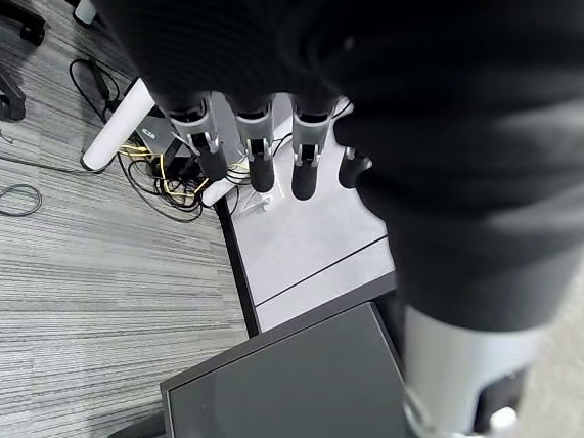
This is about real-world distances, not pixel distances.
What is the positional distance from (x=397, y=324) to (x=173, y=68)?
0.915ft

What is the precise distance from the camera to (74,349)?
0.559 meters

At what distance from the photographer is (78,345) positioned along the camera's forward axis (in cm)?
56.7

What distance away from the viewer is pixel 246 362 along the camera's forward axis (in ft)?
1.199

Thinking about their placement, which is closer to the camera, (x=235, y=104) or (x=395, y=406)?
(x=235, y=104)

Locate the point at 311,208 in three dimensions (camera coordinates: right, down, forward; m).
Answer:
(0.055, -0.028, 0.912)

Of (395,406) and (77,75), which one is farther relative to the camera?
(77,75)

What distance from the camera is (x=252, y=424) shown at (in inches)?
13.31

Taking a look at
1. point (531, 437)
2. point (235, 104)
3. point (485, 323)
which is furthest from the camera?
point (531, 437)

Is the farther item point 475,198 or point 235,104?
point 235,104

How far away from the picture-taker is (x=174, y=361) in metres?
0.691

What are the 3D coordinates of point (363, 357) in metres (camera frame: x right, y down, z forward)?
(0.067, 0.131, 0.293)

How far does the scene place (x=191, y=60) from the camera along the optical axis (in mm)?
69

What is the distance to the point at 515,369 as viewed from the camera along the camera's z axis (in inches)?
3.17

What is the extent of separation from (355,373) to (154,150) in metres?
0.865

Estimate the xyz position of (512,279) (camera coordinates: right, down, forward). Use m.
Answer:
(0.042, 0.012, 0.061)

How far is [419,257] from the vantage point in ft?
0.223

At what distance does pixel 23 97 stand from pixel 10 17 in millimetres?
312

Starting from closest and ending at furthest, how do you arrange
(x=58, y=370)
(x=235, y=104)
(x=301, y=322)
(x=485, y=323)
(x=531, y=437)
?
1. (x=485, y=323)
2. (x=235, y=104)
3. (x=531, y=437)
4. (x=301, y=322)
5. (x=58, y=370)

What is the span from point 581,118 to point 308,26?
0.139 feet

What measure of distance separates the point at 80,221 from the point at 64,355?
291mm

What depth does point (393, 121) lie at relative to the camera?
0.185 ft
